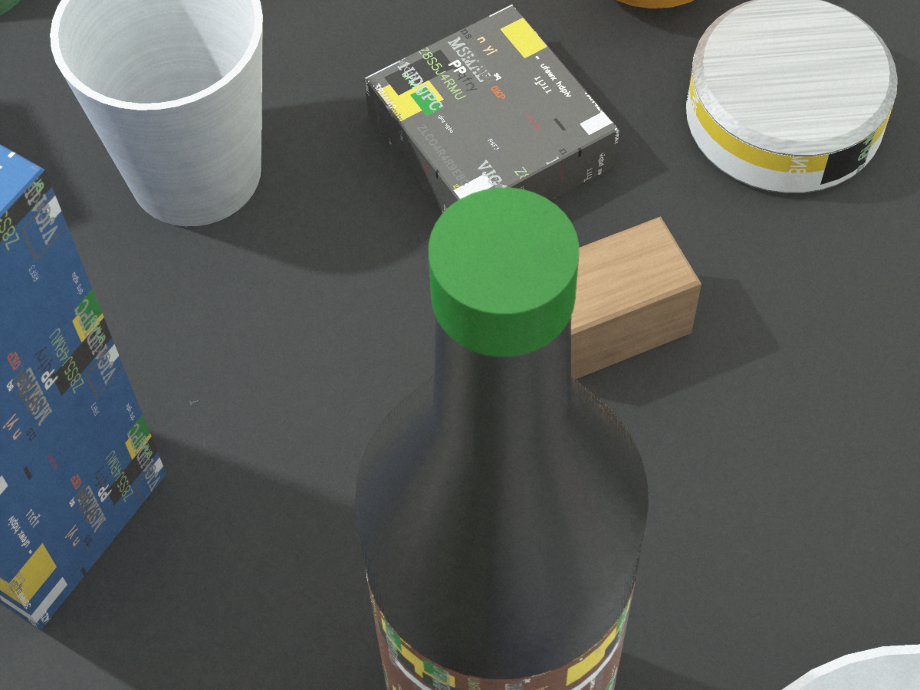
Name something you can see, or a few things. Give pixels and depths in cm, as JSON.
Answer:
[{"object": "can", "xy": [790, 94], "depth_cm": 68.2}, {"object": "bottle", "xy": [501, 475], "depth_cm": 37.9}]

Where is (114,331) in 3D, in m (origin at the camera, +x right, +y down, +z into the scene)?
(-0.140, -0.005, 0.672)

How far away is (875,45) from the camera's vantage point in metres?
0.694

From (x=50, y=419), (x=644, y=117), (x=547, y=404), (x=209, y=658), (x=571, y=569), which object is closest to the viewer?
(x=547, y=404)

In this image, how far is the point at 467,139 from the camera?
2.241 ft

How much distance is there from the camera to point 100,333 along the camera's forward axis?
54.0 centimetres

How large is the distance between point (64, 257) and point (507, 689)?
18.4cm

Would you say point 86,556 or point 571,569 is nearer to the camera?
point 571,569

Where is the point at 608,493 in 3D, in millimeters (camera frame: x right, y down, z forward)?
(36, 36, 403)

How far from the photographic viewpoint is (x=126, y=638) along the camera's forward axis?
0.606 m

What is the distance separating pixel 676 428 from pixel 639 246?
0.072m

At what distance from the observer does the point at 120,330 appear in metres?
0.672

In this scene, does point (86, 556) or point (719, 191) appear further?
point (719, 191)

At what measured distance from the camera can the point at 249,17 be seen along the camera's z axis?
2.116ft

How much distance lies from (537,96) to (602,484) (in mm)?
324

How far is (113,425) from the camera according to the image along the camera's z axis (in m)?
0.580

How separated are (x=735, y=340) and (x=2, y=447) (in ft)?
0.965

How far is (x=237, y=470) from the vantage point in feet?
2.098
